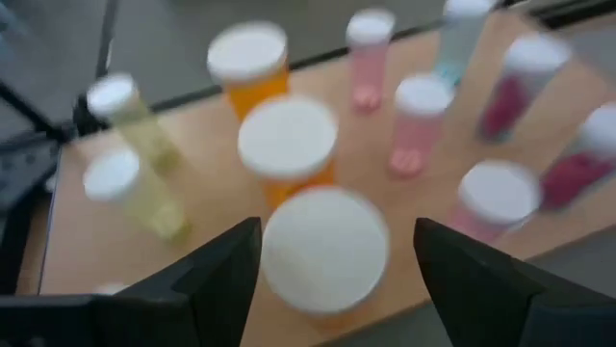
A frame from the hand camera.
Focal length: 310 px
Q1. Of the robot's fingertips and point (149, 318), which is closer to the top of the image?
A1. the robot's fingertips

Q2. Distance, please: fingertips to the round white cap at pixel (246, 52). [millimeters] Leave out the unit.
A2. 117

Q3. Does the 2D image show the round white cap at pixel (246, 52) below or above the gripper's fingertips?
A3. above

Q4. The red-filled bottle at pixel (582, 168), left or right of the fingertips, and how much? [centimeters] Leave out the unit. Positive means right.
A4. +11.9

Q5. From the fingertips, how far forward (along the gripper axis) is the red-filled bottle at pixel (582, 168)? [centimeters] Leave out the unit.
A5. 4.2

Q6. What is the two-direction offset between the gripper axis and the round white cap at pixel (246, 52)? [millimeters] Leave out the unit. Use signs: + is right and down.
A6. [-46, -61]

